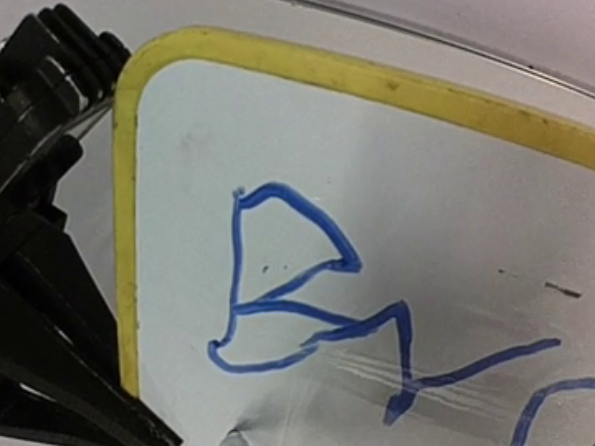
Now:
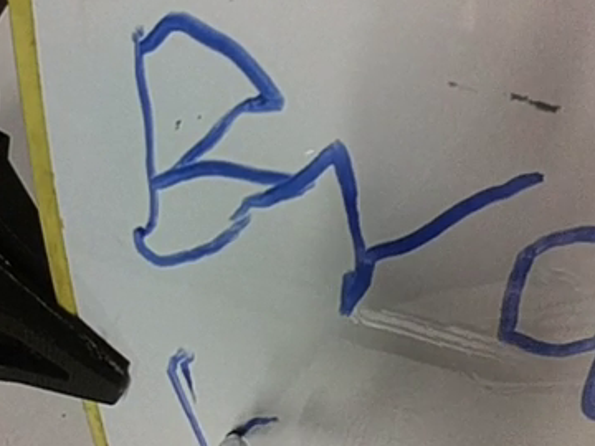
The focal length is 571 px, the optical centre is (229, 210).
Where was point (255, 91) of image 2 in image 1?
[338, 255]
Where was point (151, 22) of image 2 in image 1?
[252, 185]
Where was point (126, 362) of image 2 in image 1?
[180, 441]
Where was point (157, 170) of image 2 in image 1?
[240, 301]
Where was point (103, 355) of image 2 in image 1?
[160, 434]
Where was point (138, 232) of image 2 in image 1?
[212, 343]
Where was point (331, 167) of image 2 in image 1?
[393, 319]
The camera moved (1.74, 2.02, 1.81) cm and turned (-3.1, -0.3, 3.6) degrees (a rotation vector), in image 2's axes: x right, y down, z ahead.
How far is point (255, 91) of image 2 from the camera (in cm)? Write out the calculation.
In image 1: (338, 255)
Lens distortion: small
Corrected for the turn = (338, 255) rotated by (3.1, 0.3, -3.6) degrees = (342, 217)
Disparity in y = 217 - 91 = 126 px
Pixels from centre = 217 - 210 = 7 px
Depth = (focal length * move down - pixels from centre * move ahead) / disparity = (571 * 2.02 - 7 * 1.81) / 126 = (1153.42 - 12.67) / 126 = 1140.75 / 126 = 9.1 cm
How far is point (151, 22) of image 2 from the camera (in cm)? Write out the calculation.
In image 1: (252, 185)
Lens distortion: too large to triangulate
Depth by eye: about 9.0 cm
